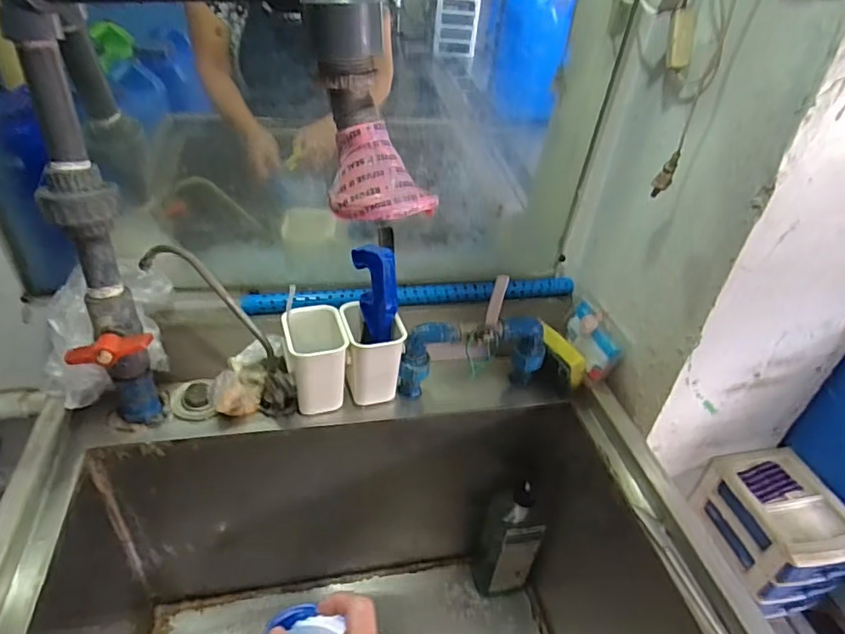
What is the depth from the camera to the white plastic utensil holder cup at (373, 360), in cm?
71.5
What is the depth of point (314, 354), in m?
0.658
